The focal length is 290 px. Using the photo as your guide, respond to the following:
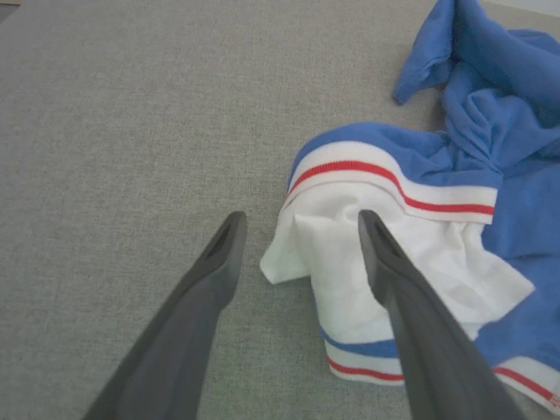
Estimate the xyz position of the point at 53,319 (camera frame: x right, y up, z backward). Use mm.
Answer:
(-109, -53, -140)

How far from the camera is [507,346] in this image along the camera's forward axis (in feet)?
0.443

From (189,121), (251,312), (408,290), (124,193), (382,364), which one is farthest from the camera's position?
(189,121)

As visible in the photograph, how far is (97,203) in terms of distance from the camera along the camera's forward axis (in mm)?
169

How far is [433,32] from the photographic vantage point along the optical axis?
19.1cm

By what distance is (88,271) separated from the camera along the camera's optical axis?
15.1cm

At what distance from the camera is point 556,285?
147 mm

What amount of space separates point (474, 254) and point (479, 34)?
0.496ft

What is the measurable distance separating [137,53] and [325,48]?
0.502 ft

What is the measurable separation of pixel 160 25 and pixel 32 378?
263 millimetres

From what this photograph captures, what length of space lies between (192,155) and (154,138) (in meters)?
0.030

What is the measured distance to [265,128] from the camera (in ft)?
0.632

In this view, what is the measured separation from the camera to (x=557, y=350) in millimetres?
140

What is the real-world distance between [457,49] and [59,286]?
29.6cm

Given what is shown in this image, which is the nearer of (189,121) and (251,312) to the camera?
(251,312)

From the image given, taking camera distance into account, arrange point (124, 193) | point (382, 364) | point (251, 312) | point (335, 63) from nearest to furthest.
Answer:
1. point (382, 364)
2. point (251, 312)
3. point (124, 193)
4. point (335, 63)

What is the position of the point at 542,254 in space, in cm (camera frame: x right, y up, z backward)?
(14.8, -2.5, -15.4)

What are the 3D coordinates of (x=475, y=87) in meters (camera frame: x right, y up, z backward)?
(0.139, 0.087, -0.193)

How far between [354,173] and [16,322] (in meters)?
0.176

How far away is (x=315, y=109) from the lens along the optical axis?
202 millimetres

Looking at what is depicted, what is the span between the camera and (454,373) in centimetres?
5.5

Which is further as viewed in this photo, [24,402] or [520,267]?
[520,267]
